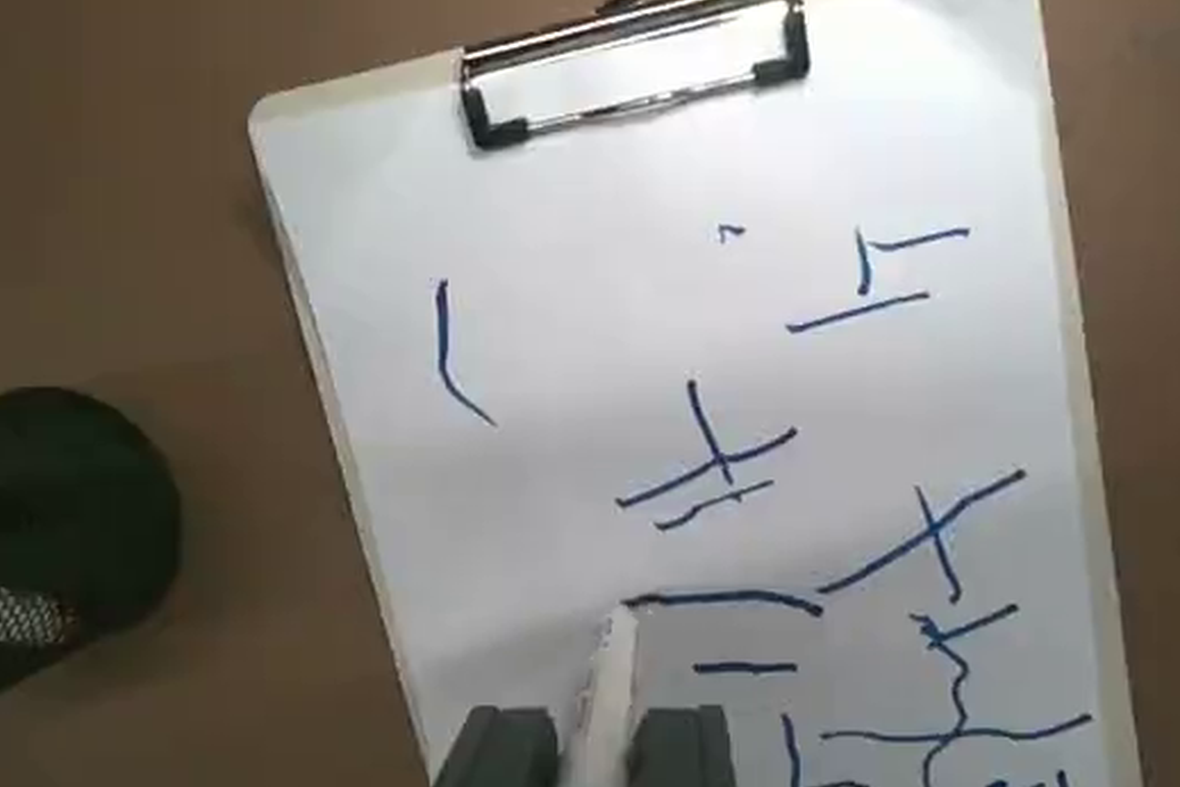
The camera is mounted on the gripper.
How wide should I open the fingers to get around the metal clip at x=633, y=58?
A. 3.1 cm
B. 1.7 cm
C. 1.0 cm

A

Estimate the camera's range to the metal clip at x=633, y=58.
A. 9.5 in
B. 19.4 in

A

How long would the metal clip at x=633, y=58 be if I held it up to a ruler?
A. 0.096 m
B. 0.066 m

A

